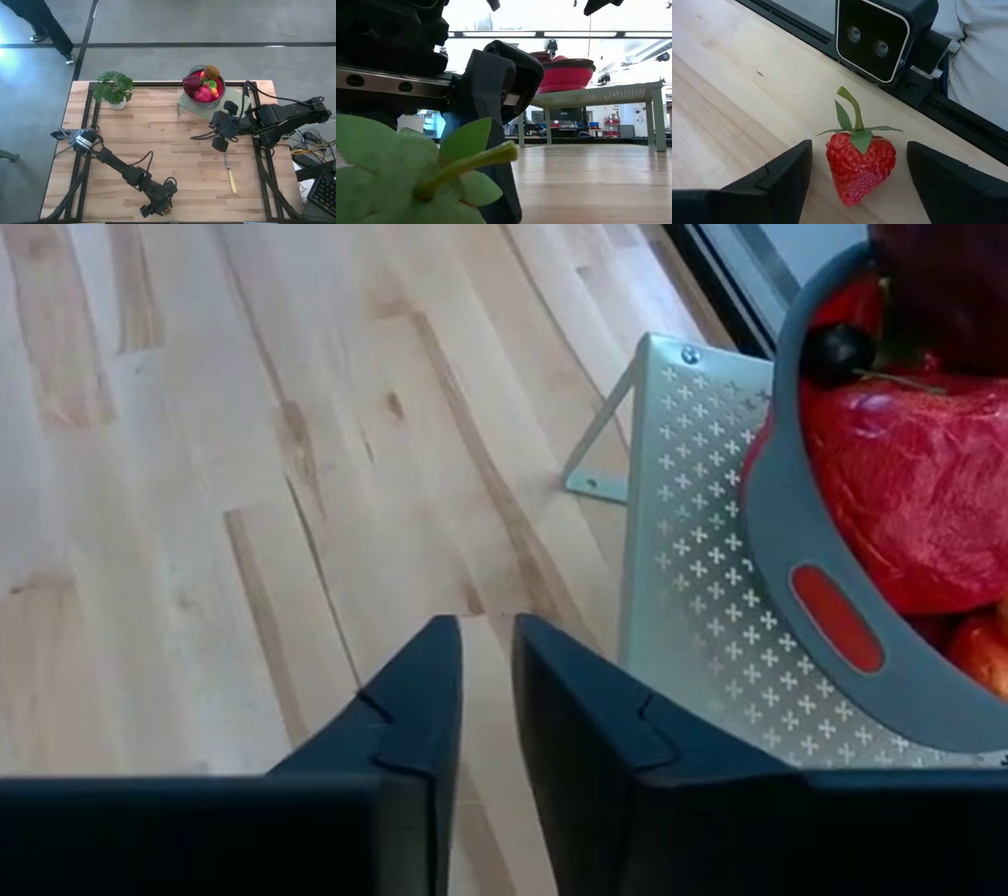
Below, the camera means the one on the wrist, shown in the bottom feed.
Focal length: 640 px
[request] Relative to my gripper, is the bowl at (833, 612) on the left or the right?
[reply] Right.
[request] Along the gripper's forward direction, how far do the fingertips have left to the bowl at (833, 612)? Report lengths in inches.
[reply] 2.6 inches.
